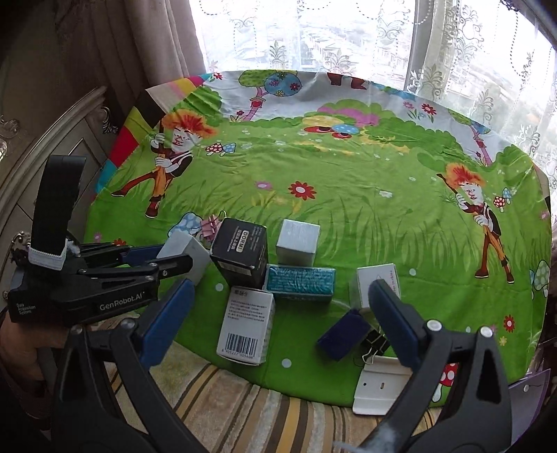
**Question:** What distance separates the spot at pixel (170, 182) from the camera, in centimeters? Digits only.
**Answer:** 34.4

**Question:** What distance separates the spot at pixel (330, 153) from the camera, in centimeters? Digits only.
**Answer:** 35.8

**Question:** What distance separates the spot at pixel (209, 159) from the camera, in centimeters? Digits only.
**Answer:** 37.0

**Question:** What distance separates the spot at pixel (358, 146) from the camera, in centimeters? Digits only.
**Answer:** 37.2

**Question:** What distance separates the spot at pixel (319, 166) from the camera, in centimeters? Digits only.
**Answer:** 33.9

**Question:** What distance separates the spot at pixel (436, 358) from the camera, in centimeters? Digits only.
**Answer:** 4.5

